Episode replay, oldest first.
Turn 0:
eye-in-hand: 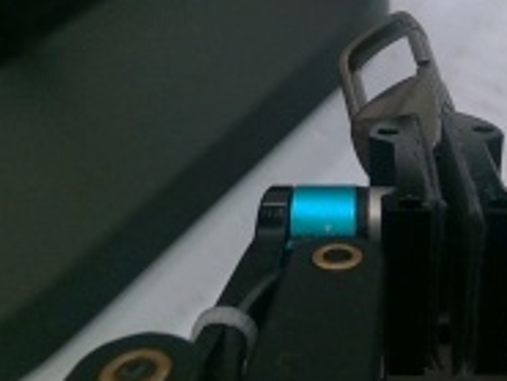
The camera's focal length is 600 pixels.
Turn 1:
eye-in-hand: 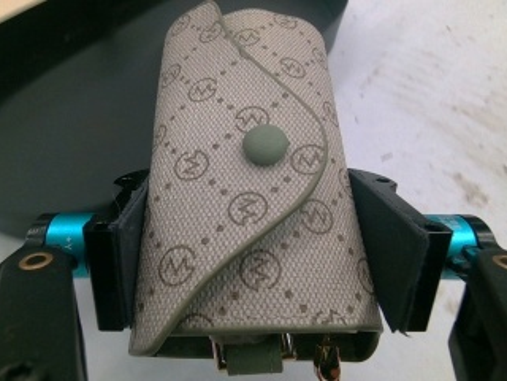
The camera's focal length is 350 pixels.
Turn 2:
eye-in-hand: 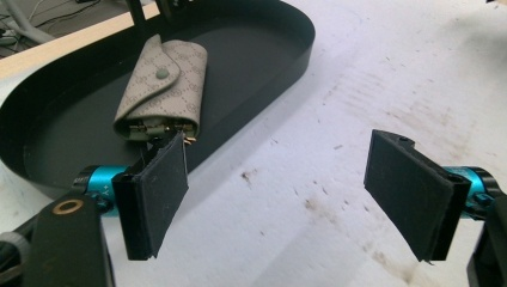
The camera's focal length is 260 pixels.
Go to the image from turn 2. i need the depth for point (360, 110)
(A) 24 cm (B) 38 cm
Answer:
A
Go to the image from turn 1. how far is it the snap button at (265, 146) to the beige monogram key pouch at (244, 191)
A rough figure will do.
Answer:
1 cm
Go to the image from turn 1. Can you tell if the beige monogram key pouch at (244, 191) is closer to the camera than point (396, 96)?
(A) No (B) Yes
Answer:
B
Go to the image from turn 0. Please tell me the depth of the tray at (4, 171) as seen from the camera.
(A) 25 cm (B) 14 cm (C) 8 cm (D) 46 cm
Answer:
A
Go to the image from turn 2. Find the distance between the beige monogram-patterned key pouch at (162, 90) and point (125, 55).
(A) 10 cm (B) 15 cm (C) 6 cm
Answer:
A
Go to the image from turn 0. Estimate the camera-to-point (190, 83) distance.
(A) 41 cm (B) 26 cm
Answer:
B
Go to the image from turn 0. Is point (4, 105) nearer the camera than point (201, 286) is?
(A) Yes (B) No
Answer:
B
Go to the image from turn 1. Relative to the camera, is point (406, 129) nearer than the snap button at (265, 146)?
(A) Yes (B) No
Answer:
B
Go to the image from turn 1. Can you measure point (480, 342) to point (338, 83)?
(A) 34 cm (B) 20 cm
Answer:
B
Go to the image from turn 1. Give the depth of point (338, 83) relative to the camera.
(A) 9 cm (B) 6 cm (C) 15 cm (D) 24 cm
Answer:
D
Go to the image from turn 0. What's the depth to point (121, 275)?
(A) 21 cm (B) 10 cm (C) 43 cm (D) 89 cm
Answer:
A
